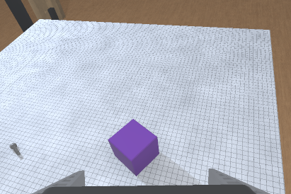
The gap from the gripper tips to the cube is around 138 millimetres.
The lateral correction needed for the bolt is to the left.
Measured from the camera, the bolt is 385 millimetres away.
